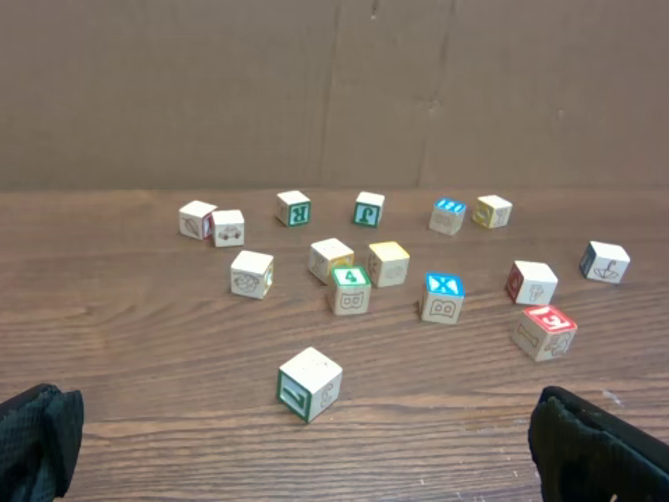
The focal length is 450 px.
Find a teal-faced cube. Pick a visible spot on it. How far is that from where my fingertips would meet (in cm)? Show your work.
Where the fingertips would meet: at (283, 412), depth ≈ 9.5 cm
Teal-faced cube: at (310, 374), depth ≈ 29.0 cm
Forward = object depth − fingertip depth = 29.0 − 9.5 = 19.5 cm
Right of the fingertips ≈ 1.5 cm
Down from the fingertips ≈ 4.5 cm
Total distance = √(forward² + right² + down²) = √(19.5² + 1.5² + 4.5²) = 20.1 cm
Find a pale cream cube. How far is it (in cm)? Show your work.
Position in the image: (254, 264)
Opposite edges: (249, 296), (254, 253)
Size in the image = √((254 − 249)² + (296 − 253)²) = 43 px
Actual size ≈ 3.8 cm
Depth = focal length × actual size ÷ size in the image = 450 × 3.8 ÷ 43 = 39.8 cm
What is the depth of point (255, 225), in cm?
52.8
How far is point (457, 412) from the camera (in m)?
0.306
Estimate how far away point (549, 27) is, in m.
0.574
